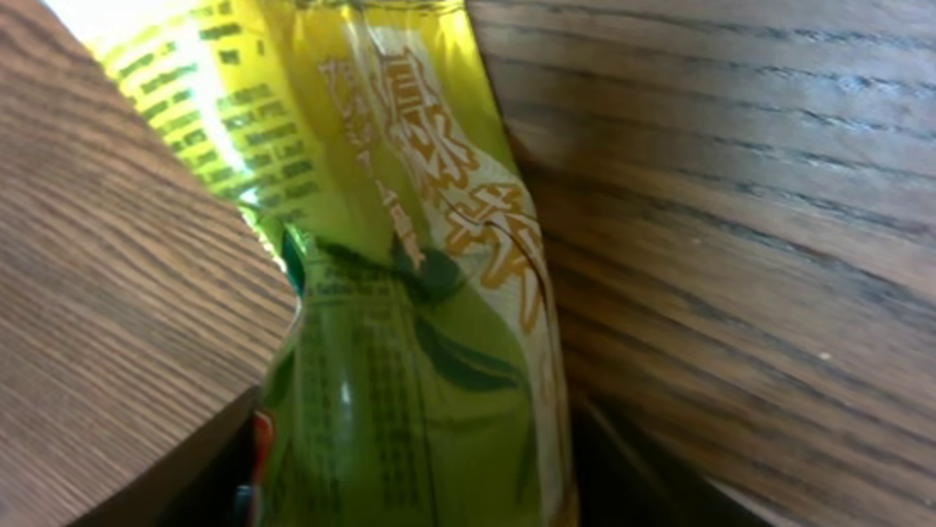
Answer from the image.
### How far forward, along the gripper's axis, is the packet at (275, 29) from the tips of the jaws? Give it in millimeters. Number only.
5

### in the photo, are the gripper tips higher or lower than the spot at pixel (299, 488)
higher

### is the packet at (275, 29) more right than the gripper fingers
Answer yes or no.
no

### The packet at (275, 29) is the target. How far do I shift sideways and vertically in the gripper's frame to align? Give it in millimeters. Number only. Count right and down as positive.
-19, -64

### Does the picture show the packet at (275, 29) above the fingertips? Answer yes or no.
yes

